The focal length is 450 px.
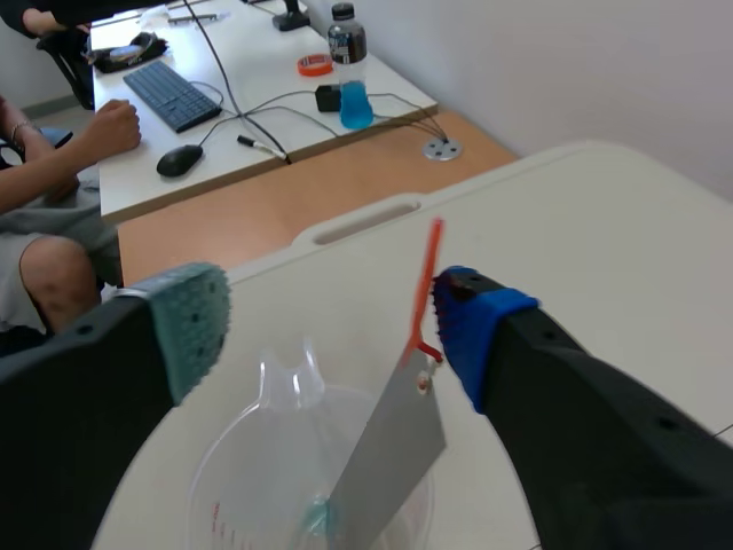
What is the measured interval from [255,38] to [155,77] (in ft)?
1.066

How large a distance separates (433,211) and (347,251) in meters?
0.085

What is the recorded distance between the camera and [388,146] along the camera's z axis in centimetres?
86.2

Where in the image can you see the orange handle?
[427, 288]

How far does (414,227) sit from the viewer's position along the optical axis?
382 millimetres

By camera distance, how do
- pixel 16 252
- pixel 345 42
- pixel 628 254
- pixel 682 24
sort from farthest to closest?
pixel 16 252
pixel 345 42
pixel 682 24
pixel 628 254

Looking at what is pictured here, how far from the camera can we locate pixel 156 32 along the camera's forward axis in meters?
1.416

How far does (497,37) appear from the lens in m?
0.724

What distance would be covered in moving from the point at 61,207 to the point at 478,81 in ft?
3.240

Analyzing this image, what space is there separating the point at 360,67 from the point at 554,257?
24.94 inches

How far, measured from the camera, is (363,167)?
2.695ft

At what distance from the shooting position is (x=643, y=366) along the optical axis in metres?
0.277

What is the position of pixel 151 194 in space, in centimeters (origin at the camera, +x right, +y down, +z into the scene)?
(-40.8, -14.4, 81.8)

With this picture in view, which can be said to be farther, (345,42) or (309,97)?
(309,97)

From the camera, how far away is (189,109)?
1.003m

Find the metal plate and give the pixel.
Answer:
(389, 441)

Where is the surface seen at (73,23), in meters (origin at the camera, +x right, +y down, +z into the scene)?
(-0.689, -0.572, 1.015)

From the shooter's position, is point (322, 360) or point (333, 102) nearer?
point (322, 360)

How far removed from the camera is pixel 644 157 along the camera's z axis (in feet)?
1.359
